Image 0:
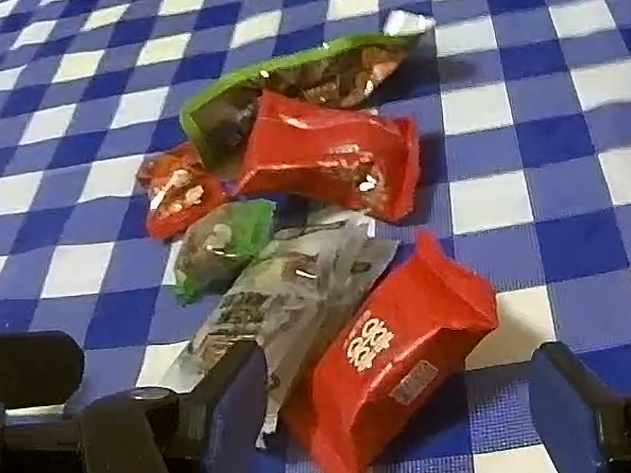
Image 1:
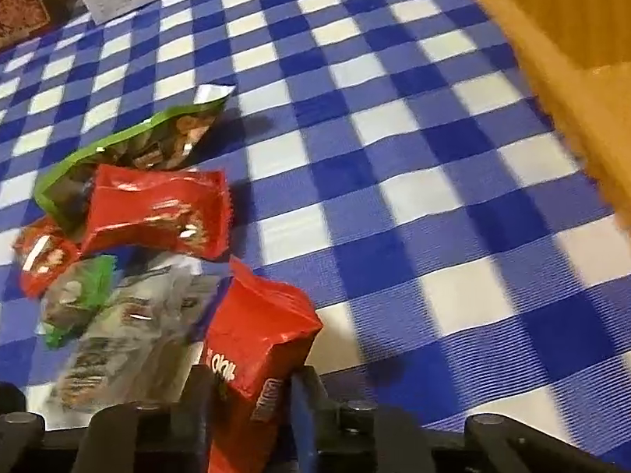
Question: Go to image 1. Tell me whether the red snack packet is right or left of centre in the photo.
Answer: left

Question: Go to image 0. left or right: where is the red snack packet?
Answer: right

